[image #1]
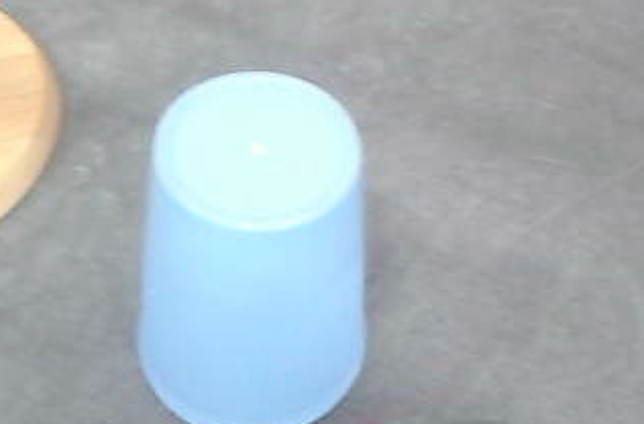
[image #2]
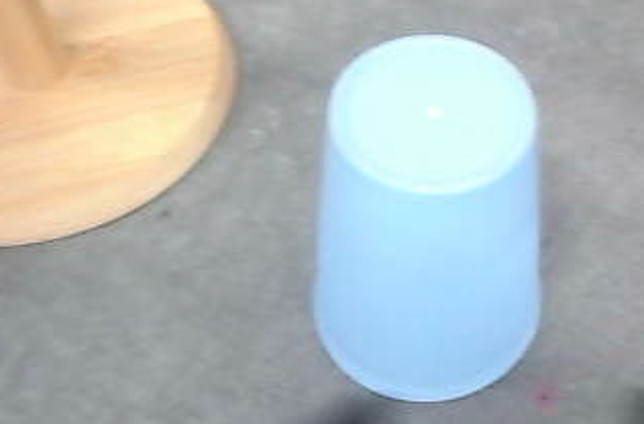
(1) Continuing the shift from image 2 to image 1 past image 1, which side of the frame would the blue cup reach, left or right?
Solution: left
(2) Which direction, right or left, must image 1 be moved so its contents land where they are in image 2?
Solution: right
